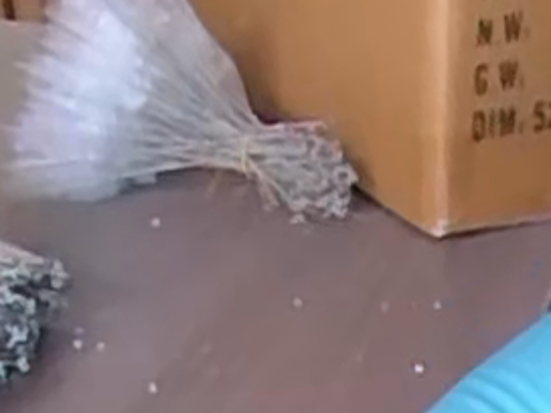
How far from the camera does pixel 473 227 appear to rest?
80.6 cm

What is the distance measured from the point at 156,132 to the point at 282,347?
246 mm

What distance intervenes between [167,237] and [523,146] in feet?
0.73

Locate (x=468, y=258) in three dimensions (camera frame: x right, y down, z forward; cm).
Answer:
(11.4, 3.1, 78.3)

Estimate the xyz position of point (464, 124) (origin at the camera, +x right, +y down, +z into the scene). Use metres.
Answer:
(0.111, -0.047, 0.783)

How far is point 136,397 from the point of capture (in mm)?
629

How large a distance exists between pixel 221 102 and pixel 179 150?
43 millimetres

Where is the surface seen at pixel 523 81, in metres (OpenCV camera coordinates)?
(0.144, -0.072, 0.780)

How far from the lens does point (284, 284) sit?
29.77 inches

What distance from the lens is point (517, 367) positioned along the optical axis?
32.9 cm

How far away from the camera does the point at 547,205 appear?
2.684 feet

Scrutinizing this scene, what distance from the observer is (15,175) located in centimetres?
86.6

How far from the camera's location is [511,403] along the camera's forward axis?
319 mm

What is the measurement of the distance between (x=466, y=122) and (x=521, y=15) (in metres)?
0.07

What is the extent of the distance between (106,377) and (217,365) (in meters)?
0.06

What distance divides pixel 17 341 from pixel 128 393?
6.4 cm

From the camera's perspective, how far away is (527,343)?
33.6cm

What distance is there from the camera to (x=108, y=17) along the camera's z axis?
2.863ft
